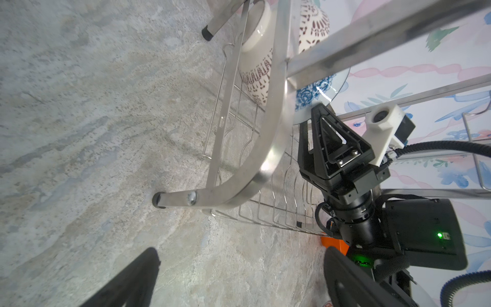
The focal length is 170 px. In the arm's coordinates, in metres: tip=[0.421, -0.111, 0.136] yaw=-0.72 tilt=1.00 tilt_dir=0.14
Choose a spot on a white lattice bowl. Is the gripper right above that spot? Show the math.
White lattice bowl: at (255, 77)
Going straight down, the gripper lands at: (159, 228)
Offset right in the image ≈ 0.052 m
Offset up in the image ≈ 0.147 m
Image right, in the arm's axes = (cos(yaw), sin(yaw)) = (cos(-0.72), sin(-0.72)) = (0.752, -0.659)
Image up, in the arm's axes = (-sin(yaw), cos(yaw)) = (0.659, 0.752)
Move = offset right * image right + offset up * image up = 0.052 * (0.752, -0.659) + 0.147 * (0.659, 0.752) = (0.136, 0.076) m
Target = tip + move = (0.421, -0.111) + (0.136, 0.076) = (0.557, -0.035) m
Length of the move = sqrt(0.136^2 + 0.076^2) = 0.156 m
Lined up (within 0.02 m)? 0.156 >= 0.02, so no
